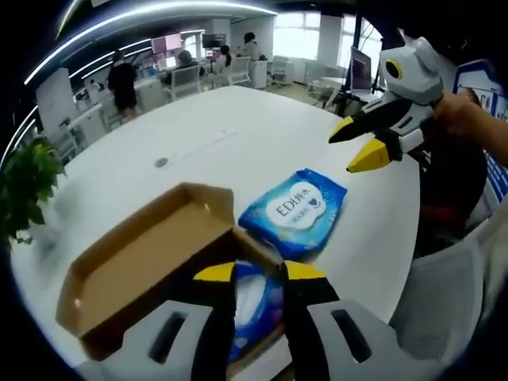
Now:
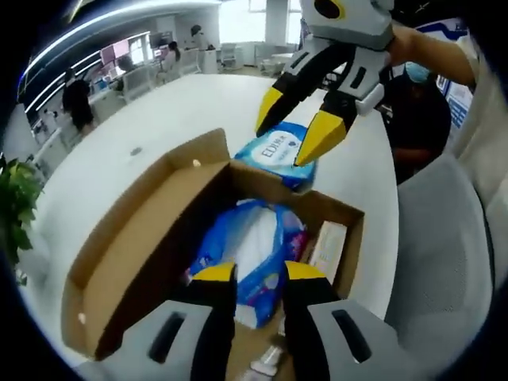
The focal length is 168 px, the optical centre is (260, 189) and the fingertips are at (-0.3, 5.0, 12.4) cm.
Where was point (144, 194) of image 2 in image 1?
[156, 217]
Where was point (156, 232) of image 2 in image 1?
[160, 266]
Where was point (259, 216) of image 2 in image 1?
[251, 283]
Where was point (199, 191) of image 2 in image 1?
[201, 248]
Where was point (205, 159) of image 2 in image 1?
[213, 210]
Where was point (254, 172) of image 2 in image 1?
[252, 247]
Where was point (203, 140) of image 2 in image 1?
[214, 192]
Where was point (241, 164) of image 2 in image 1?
[242, 234]
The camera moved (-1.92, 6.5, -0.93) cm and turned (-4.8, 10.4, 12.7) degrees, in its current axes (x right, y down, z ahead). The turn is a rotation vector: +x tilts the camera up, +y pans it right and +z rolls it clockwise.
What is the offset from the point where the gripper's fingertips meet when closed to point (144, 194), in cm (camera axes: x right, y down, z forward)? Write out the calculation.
Match in image 1: (156, 217)
Lens distortion: too large to triangulate
Depth by eye ≈ 22.8 cm
Right of the camera ≈ -19.1 cm
Down from the camera ≈ 0.9 cm
Offset = (right, down, depth) - fingertips = (-19.1, 0.9, 22.8) - (-0.3, 5.0, 12.4) = (-18.8, -4.1, 10.4) cm
Would closing now pinch that exact spot? no
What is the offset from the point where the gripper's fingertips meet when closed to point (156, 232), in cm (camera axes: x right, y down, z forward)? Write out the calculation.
Match in image 1: (160, 266)
Lens distortion: too large to triangulate
Depth by eye ≈ 13.3 cm
Right of the camera ≈ -9.8 cm
Down from the camera ≈ 4.0 cm
Offset = (right, down, depth) - fingertips = (-9.8, 4.0, 13.3) - (-0.3, 5.0, 12.4) = (-9.5, -1.0, 0.9) cm
Would closing now pinch that exact spot? no
